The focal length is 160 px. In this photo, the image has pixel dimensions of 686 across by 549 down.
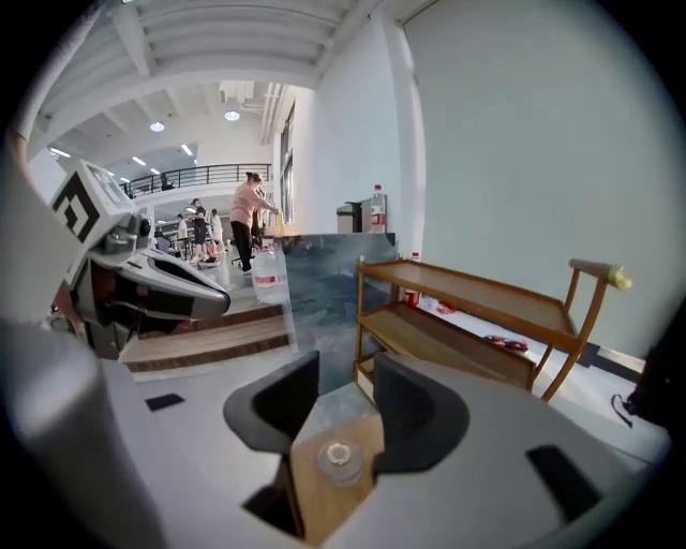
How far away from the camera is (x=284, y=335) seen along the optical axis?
118.2 centimetres

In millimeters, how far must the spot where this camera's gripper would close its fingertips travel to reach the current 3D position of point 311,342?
636

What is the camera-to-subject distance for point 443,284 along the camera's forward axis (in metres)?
0.44

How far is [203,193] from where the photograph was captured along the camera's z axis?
16.732ft

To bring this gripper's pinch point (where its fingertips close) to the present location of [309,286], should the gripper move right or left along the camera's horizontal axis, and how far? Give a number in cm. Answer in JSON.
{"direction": "left", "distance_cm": 12.6}

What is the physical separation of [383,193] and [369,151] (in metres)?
0.33

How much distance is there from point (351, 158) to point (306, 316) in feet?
3.71

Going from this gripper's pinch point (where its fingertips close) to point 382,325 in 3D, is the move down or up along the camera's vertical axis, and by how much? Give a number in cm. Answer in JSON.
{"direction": "down", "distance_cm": 16.6}

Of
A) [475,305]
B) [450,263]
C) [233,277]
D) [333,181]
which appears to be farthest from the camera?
[233,277]

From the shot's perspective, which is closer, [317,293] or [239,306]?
[317,293]

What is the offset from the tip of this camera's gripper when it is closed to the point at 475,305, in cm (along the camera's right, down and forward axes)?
(28.2, 1.3, 17.5)

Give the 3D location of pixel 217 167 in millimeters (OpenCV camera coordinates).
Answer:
(-5363, -4474, 5072)

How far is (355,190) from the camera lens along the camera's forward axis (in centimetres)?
107.5

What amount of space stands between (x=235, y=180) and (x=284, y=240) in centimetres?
778.5

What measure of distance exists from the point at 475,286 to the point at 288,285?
0.62 meters

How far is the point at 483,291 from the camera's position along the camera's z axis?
1.243 ft

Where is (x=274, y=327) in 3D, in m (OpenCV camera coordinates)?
(-0.580, 0.455, 1.264)

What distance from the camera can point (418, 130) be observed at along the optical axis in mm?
693

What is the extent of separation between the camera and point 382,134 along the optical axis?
74.4cm

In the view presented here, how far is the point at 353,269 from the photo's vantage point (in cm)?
68.7

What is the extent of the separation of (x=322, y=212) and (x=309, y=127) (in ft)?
4.50

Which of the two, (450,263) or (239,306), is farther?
(239,306)

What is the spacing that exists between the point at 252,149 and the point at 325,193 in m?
7.01

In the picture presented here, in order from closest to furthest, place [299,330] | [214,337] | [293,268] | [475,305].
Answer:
[475,305] < [293,268] < [299,330] < [214,337]

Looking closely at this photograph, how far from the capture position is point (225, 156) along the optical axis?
4.96 m

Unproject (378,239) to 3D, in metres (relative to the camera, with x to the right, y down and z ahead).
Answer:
(0.159, -0.154, 0.719)

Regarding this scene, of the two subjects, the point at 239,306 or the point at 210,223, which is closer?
the point at 239,306
